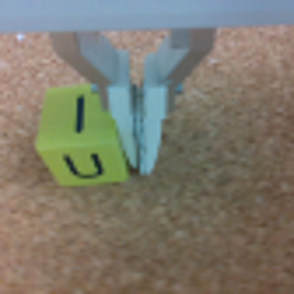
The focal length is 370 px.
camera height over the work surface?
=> Approximately 0.161 metres
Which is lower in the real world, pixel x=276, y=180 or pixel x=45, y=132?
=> Pixel x=276, y=180
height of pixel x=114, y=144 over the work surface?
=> Approximately 0.020 metres
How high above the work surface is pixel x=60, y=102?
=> Approximately 0.024 metres
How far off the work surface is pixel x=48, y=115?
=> Approximately 0.023 metres
